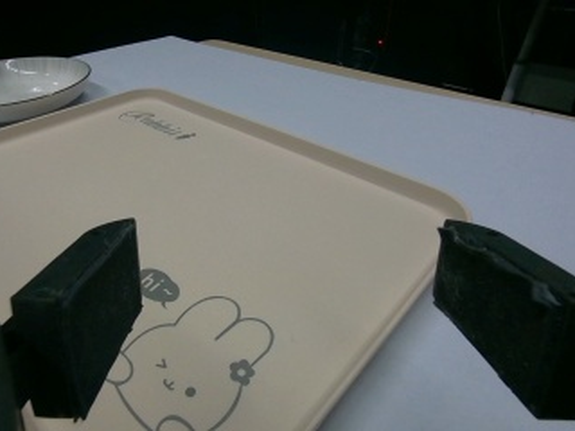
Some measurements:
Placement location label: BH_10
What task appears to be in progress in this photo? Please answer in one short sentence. The gripper appears to be positioned over a table, possibly in preparation for handling tableware.
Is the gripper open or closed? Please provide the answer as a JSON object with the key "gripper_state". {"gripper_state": "open"}
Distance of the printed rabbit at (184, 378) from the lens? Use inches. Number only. 6.7
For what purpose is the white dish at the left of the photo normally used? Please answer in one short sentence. It is normally used to hold or serve food.
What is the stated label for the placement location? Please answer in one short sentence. The placement location label is BH_10.
